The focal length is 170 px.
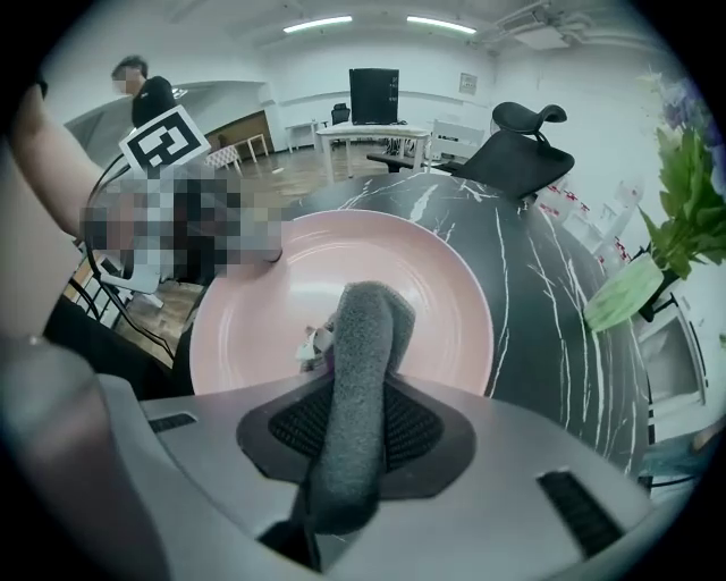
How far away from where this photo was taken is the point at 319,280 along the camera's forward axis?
0.601 ft

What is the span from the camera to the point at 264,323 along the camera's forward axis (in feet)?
0.500

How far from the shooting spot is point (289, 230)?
7.57 inches

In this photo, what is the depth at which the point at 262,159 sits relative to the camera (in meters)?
3.788

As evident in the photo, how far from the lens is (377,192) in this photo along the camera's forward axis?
30.8 cm

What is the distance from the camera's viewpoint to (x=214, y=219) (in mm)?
118

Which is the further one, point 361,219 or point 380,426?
point 361,219

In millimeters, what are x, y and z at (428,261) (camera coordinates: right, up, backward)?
(69, 27, -173)

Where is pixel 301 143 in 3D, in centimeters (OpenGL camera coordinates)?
(-179.6, 415.9, -390.9)

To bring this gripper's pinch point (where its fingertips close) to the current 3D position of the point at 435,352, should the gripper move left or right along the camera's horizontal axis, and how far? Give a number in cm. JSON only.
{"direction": "right", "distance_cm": 6.5}

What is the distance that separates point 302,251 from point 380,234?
0.098 meters

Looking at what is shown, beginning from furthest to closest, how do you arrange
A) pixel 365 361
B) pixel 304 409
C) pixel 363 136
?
pixel 363 136, pixel 365 361, pixel 304 409

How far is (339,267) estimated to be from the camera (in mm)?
192

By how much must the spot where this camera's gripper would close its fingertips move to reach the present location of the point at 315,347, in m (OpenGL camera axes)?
(-0.026, 0.011, -0.006)

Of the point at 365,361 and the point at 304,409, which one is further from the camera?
the point at 365,361

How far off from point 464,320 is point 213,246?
0.236m

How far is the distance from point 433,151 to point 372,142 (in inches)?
162.00

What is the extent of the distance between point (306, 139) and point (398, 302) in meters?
5.854

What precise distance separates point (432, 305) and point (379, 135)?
1411 mm

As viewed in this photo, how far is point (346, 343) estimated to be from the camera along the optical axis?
0.097 m

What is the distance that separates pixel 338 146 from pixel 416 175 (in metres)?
4.906

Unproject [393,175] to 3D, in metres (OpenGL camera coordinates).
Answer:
(0.072, 0.273, -0.369)

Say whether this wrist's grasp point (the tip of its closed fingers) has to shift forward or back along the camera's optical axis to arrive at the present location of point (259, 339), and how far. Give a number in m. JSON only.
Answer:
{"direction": "forward", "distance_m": 0.036}

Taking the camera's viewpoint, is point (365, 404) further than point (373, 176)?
No

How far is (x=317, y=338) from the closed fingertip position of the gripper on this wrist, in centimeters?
3.2

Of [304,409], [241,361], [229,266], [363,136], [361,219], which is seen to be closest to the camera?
[304,409]

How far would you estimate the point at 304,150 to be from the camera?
3892 mm
